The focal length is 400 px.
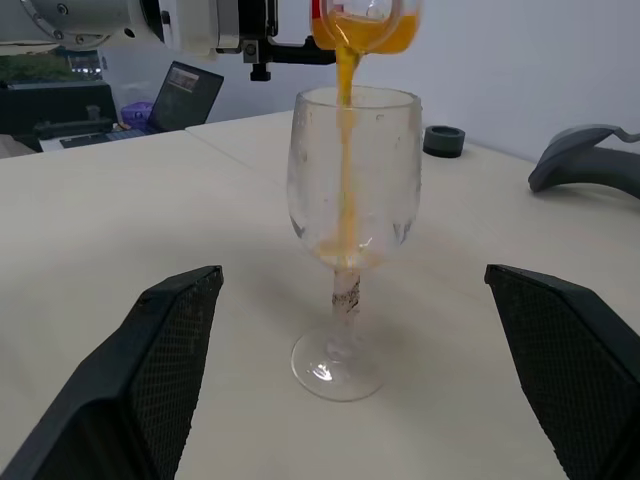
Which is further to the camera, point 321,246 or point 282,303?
point 282,303

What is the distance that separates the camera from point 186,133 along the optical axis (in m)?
0.72

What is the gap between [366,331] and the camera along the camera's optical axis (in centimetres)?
29.5

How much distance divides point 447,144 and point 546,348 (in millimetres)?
602

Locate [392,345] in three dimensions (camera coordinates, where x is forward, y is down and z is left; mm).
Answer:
(283, 74, -57)

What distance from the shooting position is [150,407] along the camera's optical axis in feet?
0.20

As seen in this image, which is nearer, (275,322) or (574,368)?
(574,368)

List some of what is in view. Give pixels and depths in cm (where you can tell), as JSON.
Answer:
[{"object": "bowl", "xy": [345, 245], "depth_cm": 19.8}, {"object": "small dark ring", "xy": [442, 140]}]

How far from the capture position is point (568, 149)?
48.3 centimetres

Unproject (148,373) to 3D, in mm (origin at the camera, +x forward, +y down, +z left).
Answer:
(62, 21, 26)

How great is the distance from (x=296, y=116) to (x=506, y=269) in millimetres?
120

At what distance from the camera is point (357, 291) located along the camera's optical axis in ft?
0.78

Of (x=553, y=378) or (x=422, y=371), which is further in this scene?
(x=422, y=371)

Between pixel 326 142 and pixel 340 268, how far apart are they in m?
0.07

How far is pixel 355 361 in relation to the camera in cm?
27.0

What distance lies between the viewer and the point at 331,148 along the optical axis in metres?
0.17

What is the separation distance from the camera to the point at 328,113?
16.8 cm

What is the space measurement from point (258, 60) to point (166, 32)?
59 mm
